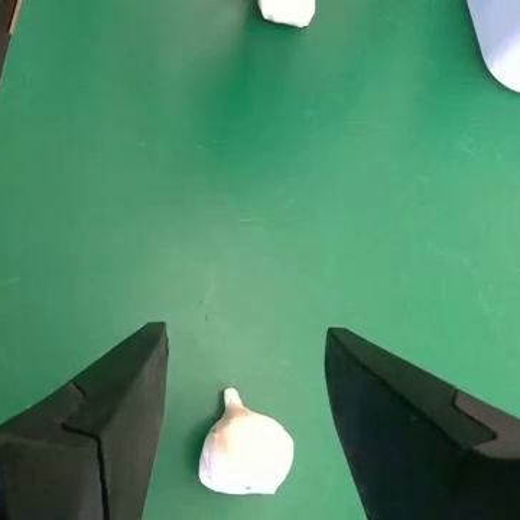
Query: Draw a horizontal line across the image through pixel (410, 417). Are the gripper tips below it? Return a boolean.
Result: False.
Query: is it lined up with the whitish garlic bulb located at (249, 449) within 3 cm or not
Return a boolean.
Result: false
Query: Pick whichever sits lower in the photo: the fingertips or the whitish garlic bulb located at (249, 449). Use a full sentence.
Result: In the photo, the whitish garlic bulb located at (249, 449) appears lower than the fingertips.
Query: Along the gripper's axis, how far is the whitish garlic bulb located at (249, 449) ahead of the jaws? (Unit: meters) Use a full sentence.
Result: Counting only the direction the gripper points, the whitish garlic bulb located at (249, 449) is ahead of the jaw tips by 0.040 m.
